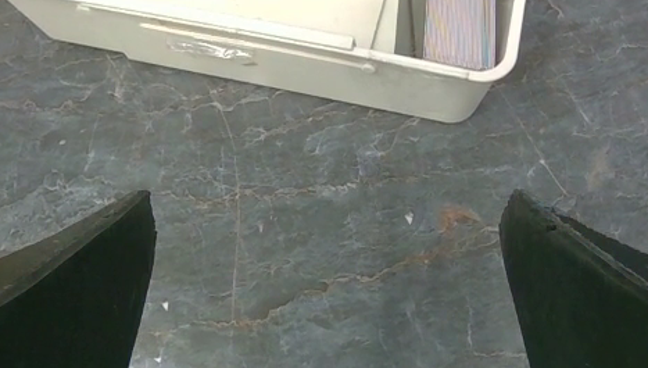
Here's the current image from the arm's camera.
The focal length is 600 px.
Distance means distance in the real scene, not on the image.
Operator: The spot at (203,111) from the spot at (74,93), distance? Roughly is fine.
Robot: 8 cm.
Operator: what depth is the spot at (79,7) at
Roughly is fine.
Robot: 29 cm.
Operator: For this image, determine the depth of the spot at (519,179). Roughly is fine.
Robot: 30 cm.
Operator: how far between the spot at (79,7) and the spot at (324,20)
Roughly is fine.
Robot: 13 cm.
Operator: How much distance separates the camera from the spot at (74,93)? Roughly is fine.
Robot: 33 cm.
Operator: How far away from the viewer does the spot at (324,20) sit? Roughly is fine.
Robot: 33 cm.
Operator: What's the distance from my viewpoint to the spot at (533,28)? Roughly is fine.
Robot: 32 cm.
